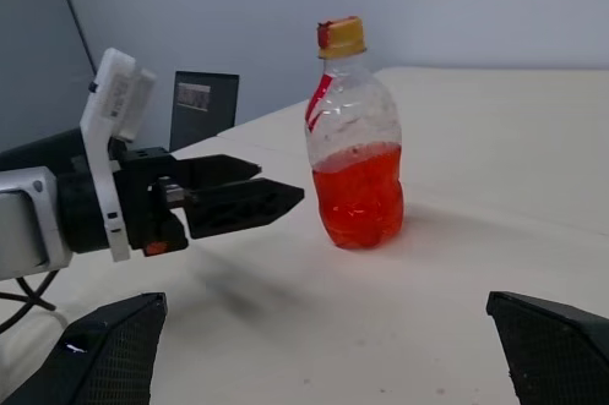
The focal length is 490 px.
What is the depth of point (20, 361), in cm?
35.0
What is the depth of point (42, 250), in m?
0.283
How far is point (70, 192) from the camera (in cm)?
28.0
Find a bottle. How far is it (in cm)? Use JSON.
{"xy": [355, 149], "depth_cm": 32.2}
